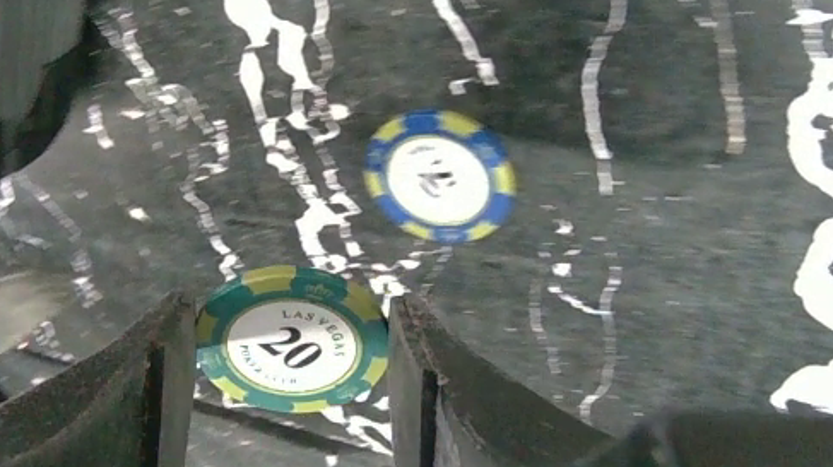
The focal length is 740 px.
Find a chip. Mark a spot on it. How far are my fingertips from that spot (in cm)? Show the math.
Where the fingertips would meet: pixel (292, 307), depth ≈ 14.9 cm
Chip: pixel (291, 324), depth ≈ 14.2 cm
Forward = object depth − fingertip depth = 14.2 − 14.9 = -0.7 cm
Right of the fingertips ≈ 0.0 cm
Down from the fingertips ≈ 0.2 cm
Distance = √(forward² + right² + down²) = √((-0.7)² + 0.0² + 0.2²) = 0.7 cm
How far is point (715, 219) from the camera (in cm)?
17.2
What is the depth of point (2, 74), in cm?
18.5
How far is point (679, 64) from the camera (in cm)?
15.5
